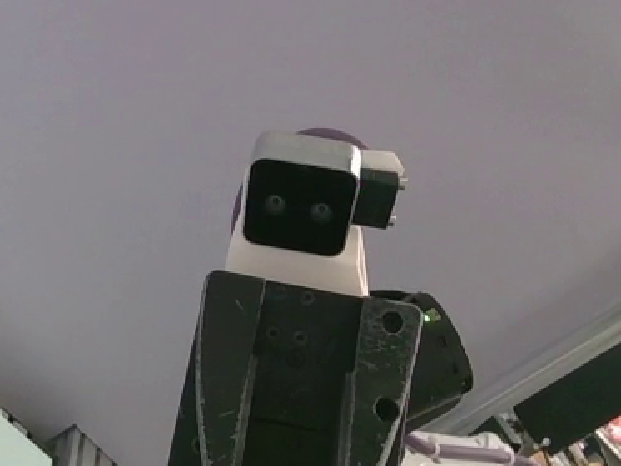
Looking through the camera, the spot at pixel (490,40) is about 51.2 centimetres away.
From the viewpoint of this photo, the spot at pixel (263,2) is 46.5 centimetres away.
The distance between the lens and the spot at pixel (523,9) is 50.5 centimetres.
